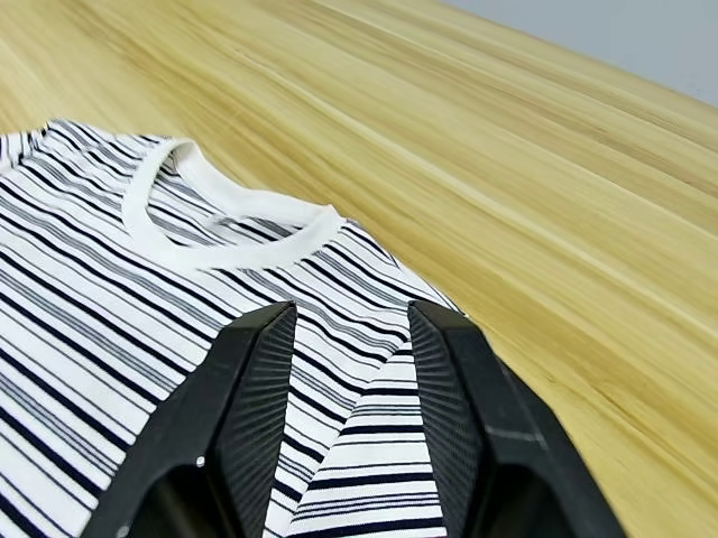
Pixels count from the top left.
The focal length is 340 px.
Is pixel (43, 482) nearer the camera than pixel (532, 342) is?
Yes
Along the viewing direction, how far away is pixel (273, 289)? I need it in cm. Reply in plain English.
About 19.5 cm.
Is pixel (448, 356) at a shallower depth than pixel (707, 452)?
Yes
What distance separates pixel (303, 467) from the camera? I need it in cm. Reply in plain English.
Approximately 14.1 cm.
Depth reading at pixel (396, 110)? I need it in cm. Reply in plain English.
I'd say 37.0 cm.
